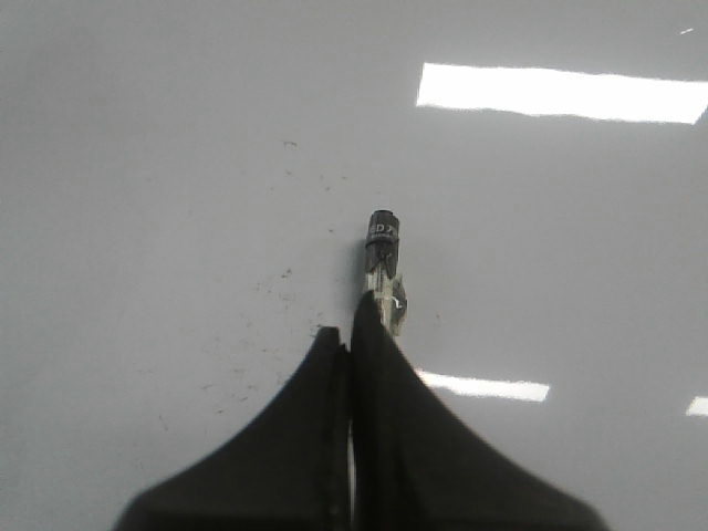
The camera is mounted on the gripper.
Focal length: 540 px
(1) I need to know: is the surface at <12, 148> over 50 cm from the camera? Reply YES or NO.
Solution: NO
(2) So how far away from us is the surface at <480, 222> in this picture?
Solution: 36.7 cm
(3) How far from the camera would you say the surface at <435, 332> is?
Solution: 34.6 cm
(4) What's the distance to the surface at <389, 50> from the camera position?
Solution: 39.8 cm
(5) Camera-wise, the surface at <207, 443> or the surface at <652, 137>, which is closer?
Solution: The surface at <207, 443>
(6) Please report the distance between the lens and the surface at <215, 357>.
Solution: 33.7 cm
